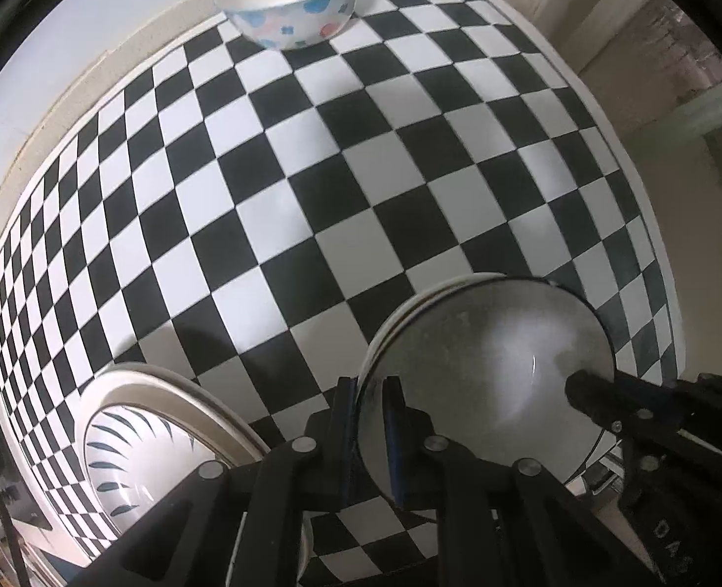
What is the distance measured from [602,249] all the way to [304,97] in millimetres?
249

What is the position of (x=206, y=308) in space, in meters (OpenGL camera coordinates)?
(-0.099, -0.008, -0.175)

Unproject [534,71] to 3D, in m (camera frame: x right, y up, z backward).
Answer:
(0.151, 0.198, -0.180)

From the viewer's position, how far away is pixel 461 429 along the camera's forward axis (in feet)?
0.445

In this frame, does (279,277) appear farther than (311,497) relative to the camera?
Yes

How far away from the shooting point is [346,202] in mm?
177

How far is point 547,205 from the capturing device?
7.03 inches

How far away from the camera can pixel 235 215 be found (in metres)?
0.176

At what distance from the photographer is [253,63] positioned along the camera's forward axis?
0.180 metres

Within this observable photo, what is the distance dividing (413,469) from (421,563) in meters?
0.216

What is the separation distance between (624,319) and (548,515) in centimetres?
22.5

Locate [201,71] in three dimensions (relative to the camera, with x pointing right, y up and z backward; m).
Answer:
(-0.136, 0.192, -0.180)

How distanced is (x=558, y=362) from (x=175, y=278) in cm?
22.8

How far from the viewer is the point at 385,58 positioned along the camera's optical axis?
0.179 metres

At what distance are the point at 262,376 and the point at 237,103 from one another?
19.5cm

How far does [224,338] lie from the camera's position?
175 millimetres

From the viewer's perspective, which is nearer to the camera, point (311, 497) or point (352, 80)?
point (311, 497)

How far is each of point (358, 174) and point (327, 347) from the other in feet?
0.350

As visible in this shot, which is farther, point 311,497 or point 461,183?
point 461,183

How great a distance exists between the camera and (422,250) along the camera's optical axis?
0.177 m

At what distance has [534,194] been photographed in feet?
0.586
